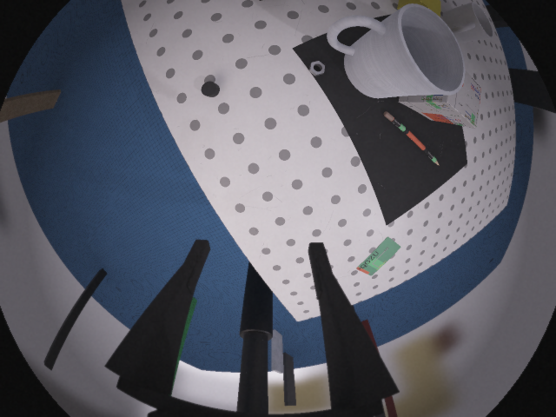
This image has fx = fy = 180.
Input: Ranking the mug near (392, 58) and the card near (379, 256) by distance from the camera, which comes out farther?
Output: It's the card.
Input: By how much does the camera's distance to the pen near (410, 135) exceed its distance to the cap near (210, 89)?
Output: Approximately 1.2 inches.
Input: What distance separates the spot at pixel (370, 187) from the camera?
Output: Maybe 9.4 inches.
